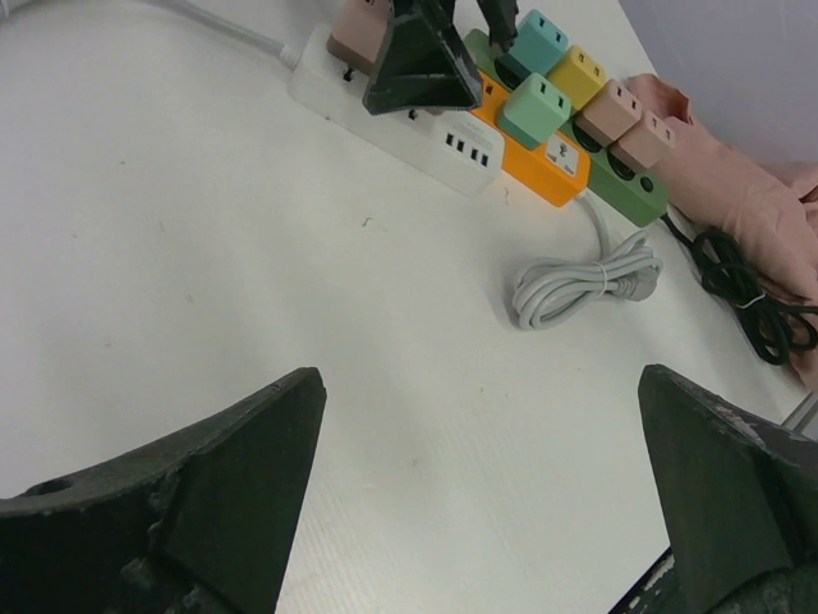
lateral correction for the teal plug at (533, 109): right
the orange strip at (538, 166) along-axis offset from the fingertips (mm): 301
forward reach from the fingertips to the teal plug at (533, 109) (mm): 298
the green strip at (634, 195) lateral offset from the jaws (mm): 144 right
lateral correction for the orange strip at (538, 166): right
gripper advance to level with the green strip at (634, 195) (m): 0.34
